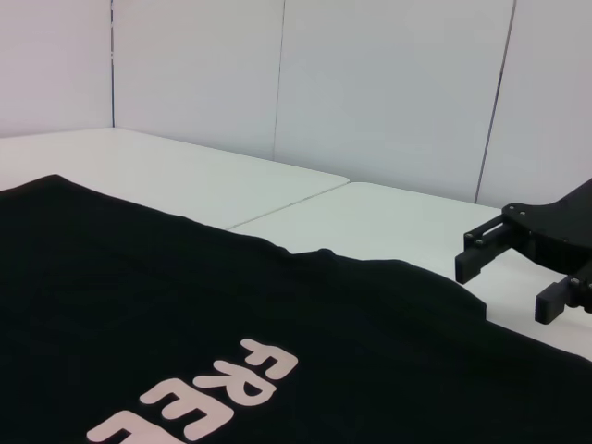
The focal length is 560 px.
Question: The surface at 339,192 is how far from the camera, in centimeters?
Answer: roughly 83.9 cm

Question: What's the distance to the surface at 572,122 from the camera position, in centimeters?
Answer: roughly 76.7 cm

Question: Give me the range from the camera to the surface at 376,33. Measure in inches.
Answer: roughly 33.8 in

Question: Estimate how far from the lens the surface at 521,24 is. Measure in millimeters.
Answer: roughly 763 mm

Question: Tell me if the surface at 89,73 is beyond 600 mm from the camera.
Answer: yes

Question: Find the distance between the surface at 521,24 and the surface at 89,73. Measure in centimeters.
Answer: roughly 74.0 cm

